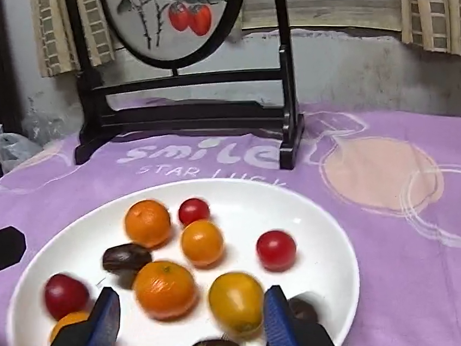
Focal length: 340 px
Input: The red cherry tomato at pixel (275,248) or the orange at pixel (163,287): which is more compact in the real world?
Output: the red cherry tomato
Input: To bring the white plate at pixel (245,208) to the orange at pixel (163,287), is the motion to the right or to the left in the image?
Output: left
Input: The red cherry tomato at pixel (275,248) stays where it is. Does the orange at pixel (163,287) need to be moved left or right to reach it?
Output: right
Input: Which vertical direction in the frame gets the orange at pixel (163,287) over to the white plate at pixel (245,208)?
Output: up
